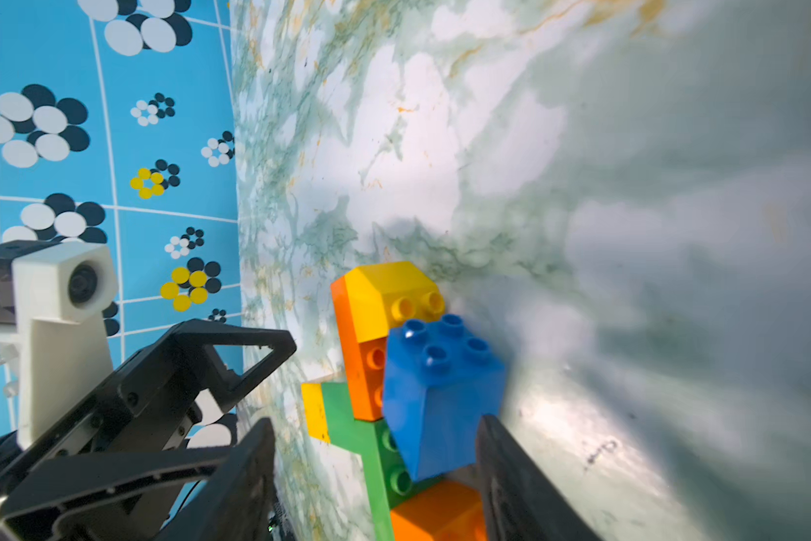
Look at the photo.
Q: Is the blue brick at pixel x=443, y=373 slimmer than 0.07 m? Yes or no?
A: Yes.
Q: what move in the camera's directions, left/right, up/down and forward/back, gets the orange brick at pixel x=365, y=357 to where the green brick at pixel x=362, y=437 is? Report lengths in metres.
A: 0.001 m to the left / 0.034 m down / 0.002 m forward.
Q: The location of the blue brick at pixel x=443, y=373: how do I move the green brick at pixel x=362, y=437 there, using the camera's left/right, up/down and forward/back? Report lengths in metres.
A: 0.026 m to the right / 0.042 m up / 0.044 m back.
